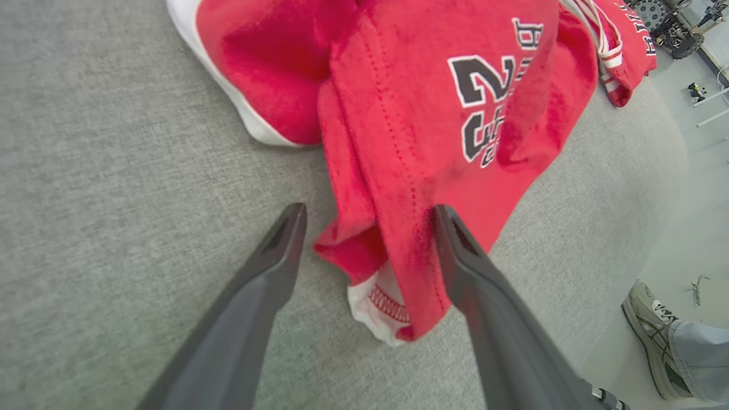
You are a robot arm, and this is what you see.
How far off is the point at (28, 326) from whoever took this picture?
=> 7.7 cm
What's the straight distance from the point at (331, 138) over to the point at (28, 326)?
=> 9.6 cm
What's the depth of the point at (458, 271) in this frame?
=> 8.3 cm
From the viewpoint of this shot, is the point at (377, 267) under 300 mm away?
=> yes
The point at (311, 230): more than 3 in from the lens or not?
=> yes
